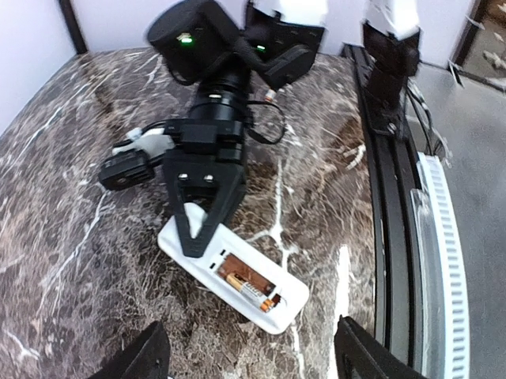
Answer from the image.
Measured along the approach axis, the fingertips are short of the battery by 9 centimeters.
